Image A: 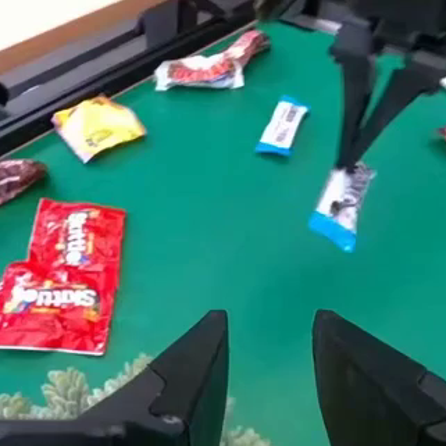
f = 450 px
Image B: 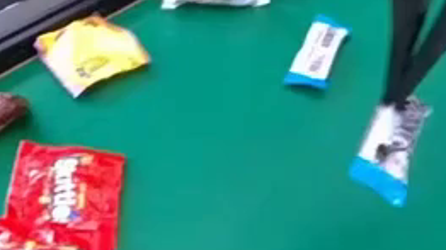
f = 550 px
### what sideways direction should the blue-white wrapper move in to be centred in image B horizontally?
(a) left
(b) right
a

